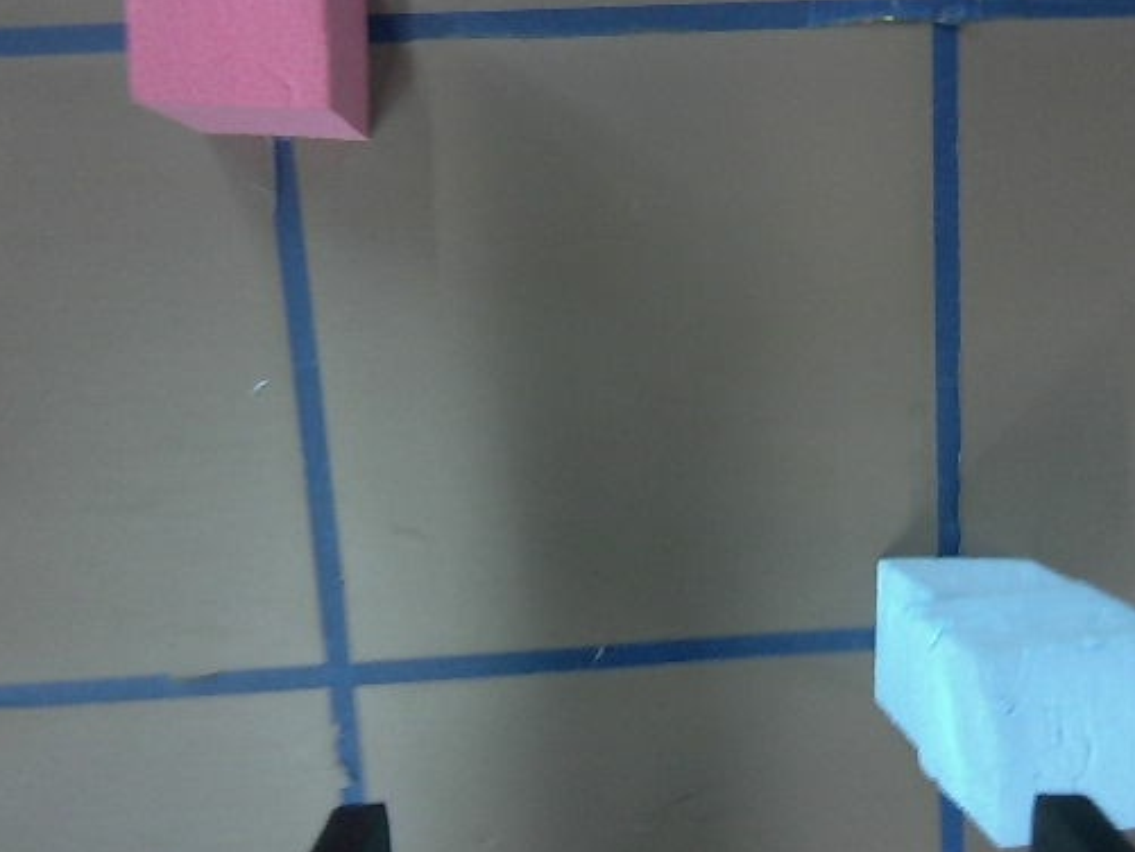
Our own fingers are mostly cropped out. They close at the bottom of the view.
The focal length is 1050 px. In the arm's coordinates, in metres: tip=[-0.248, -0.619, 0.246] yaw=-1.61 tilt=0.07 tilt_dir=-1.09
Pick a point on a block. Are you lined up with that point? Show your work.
Block: pixel (1027, 683)
Where the gripper would land: (623, 548)
Error right in the image ≈ 0.112 m
Error up in the image ≈ -0.026 m
Image right, in the arm's axes = (cos(yaw), sin(yaw)) = (cos(-1.61), sin(-1.61)) = (-0.039, -0.999)
Image up, in the arm's axes = (-sin(yaw), cos(yaw)) = (0.999, -0.039)
Move = error right × image right + error up × image up = 0.112 × (-0.039, -0.999) + (-0.026) × (0.999, -0.039) = (-0.030, -0.111) m
Goal = tip + move = (-0.248, -0.619) + (-0.030, -0.111) = (-0.278, -0.730) m
Distance to move = √((-0.030)² + (-0.111)²) = 0.115 m
Lined up (within 0.02 m)? 0.115 ≥ 0.02, so no
